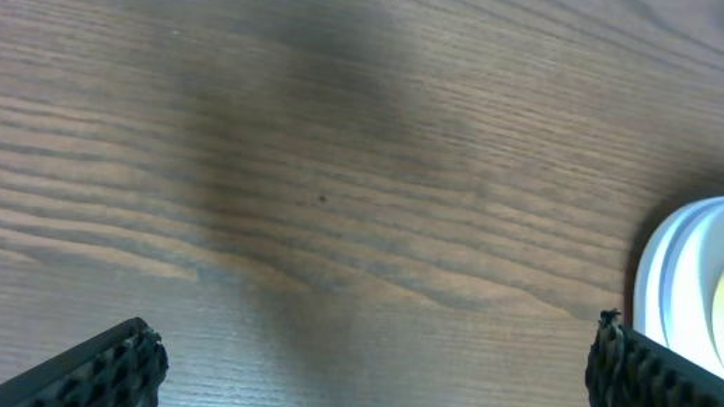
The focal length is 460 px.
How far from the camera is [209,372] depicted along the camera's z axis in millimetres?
235

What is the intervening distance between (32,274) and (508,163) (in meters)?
0.269

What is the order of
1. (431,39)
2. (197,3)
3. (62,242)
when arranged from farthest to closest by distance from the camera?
(431,39)
(197,3)
(62,242)

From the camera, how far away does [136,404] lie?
9.4 centimetres

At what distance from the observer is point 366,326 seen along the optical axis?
0.254 m

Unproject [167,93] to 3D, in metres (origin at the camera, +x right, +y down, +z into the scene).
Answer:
(-0.108, -0.062, 0.256)

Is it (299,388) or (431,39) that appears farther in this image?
(431,39)

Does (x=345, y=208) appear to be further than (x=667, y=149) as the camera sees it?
No

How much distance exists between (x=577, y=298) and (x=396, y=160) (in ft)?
0.467

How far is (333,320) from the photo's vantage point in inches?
9.88

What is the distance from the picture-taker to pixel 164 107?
254mm

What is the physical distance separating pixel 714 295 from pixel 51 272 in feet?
1.165

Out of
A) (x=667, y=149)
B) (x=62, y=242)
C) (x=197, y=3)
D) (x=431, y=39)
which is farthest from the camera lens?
(x=667, y=149)

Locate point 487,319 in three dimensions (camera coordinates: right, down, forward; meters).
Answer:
(0.074, 0.068, 0.268)

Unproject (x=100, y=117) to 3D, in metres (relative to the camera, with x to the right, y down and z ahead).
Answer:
(-0.140, -0.046, 0.247)

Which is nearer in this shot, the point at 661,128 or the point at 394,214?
the point at 394,214

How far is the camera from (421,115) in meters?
0.283

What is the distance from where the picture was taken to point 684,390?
7.0 centimetres

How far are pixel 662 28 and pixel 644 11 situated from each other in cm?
1.9

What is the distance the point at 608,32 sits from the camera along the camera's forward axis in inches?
12.74

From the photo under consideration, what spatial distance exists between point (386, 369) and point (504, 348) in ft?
0.235

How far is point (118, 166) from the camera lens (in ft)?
0.802

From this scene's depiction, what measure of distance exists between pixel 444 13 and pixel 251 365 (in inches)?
9.70
